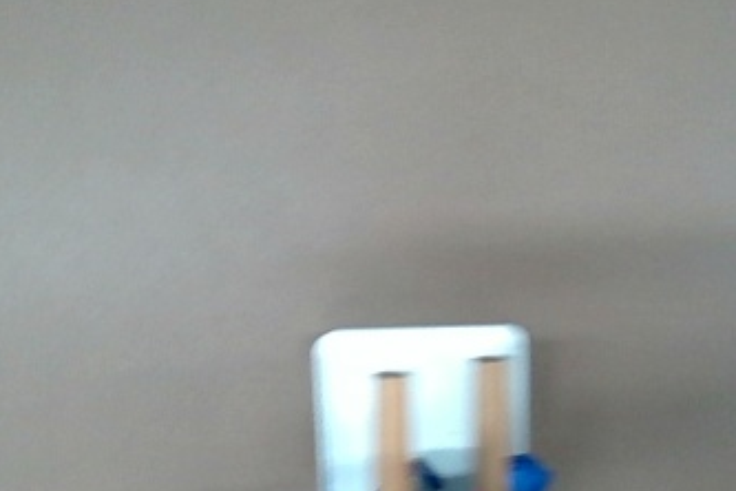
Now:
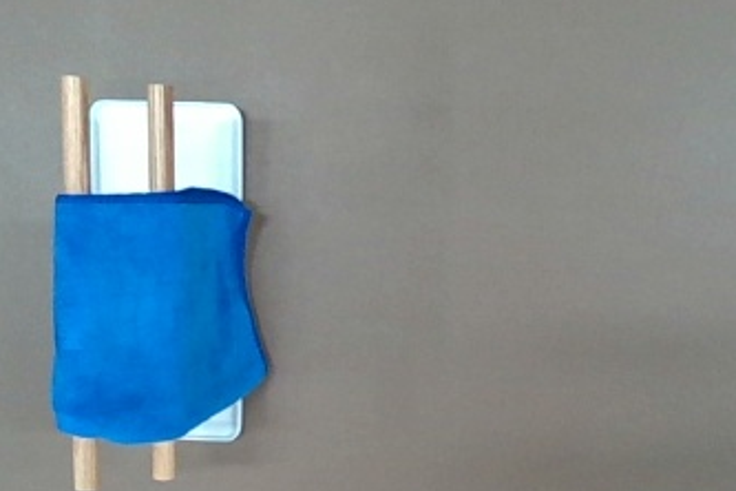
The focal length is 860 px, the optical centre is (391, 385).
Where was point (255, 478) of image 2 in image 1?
out of view
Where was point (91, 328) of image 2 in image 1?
out of view
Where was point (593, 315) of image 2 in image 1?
out of view
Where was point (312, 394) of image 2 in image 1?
out of view
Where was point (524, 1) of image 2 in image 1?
out of view
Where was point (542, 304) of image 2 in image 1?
out of view
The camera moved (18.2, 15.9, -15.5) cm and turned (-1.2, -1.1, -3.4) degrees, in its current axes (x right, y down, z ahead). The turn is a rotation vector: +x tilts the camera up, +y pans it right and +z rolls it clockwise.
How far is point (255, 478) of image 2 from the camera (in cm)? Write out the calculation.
Match in image 1: out of view, so can't triangulate
Estimated depth ≈ 64.5 cm
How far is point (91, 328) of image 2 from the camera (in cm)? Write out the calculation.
Match in image 1: out of view, so can't triangulate
Estimated depth ≈ 49.8 cm
